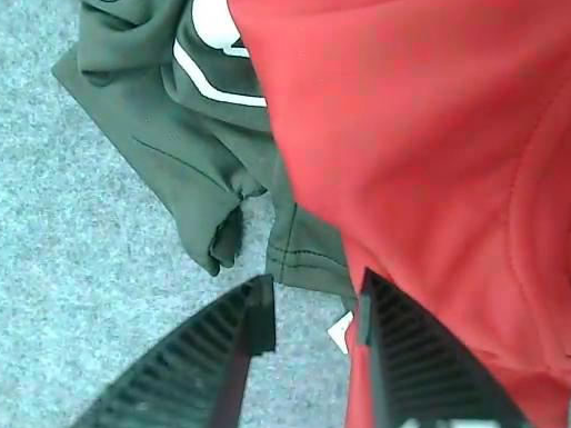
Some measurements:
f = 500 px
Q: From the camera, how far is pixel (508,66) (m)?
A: 0.147 metres
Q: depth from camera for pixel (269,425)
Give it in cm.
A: 24.6 centimetres
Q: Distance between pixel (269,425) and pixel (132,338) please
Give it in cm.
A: 7.8 centimetres
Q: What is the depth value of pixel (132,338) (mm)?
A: 242 millimetres
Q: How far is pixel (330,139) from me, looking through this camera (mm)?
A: 153 millimetres
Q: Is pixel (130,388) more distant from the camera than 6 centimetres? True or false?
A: true
